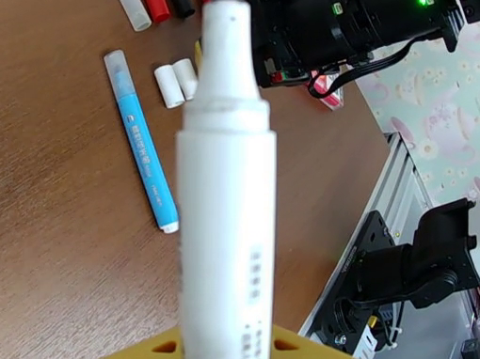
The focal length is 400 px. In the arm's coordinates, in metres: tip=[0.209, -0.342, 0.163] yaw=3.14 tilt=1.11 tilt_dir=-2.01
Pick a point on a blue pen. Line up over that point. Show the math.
Blue pen: at (139, 138)
Spot straight below the gripper: (55, 316)
Gap right in the image ≈ 0.041 m
Gap up in the image ≈ 0.124 m
Image right, in the arm's axes = (cos(yaw), sin(yaw)) = (cos(3.14), sin(3.14)) = (-1.000, 0.002)
Image up, in the arm's axes = (-sin(yaw), cos(yaw)) = (-0.002, -1.000)
Move = gap right * image right + gap up * image up = 0.041 * (-1.000, 0.002) + 0.124 * (-0.002, -1.000) = (-0.041, -0.124) m
Goal = tip + move = (0.209, -0.342) + (-0.041, -0.124) = (0.168, -0.466) m
Distance to move = sqrt((-0.041)^2 + (-0.124)^2) = 0.131 m
Lined up to begin with (within 0.02 m)? 0.131 >= 0.02, so no
